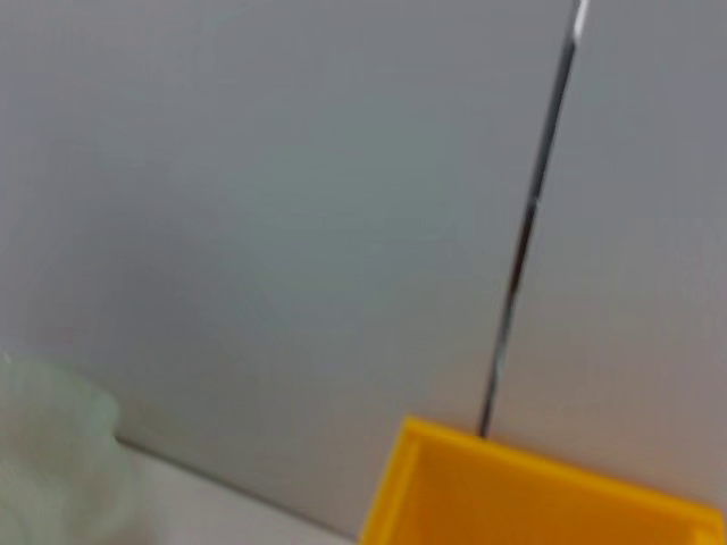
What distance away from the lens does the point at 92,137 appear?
32.7cm

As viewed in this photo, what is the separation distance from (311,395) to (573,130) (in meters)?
0.198

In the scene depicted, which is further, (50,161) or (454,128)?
(50,161)

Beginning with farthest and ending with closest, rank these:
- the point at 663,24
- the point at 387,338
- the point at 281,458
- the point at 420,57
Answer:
the point at 281,458, the point at 387,338, the point at 420,57, the point at 663,24

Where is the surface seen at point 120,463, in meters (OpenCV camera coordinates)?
(-0.142, 0.108, 0.395)

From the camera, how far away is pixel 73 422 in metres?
0.411

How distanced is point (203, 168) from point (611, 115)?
0.175 metres

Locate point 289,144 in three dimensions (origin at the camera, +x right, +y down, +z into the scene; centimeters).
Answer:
(-3.4, -5.4, 28.7)

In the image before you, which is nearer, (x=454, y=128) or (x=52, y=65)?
(x=454, y=128)

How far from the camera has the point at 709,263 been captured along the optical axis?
0.246m

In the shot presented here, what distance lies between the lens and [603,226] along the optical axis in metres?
0.252

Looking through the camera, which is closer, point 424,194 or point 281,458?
point 424,194

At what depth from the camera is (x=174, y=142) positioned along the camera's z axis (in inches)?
12.20

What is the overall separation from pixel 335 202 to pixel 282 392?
0.417 feet

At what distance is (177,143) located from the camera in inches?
12.16

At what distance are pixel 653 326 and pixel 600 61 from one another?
0.340 ft

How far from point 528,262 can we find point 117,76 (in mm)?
193

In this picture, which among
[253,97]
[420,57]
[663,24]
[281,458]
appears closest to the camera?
[663,24]

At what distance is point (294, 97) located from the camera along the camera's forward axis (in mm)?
274

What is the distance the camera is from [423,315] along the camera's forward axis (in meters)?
0.307

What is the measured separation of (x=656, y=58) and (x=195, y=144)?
18.9 centimetres

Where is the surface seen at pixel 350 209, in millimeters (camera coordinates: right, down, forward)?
(-9, -27, 292)

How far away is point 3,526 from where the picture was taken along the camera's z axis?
1.265 feet
